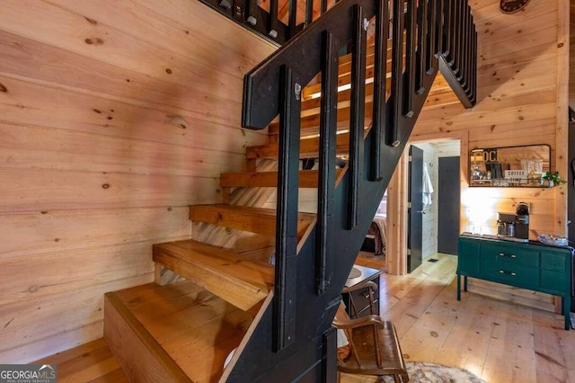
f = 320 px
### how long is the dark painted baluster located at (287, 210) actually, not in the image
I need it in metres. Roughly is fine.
1.2 m

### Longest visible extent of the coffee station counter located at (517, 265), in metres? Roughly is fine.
1.2 m

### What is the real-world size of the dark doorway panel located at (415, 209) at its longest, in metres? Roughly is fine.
1.8 m

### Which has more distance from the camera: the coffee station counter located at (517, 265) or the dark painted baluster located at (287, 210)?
The coffee station counter

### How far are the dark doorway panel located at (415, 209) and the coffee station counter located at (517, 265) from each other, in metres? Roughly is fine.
1.6 m

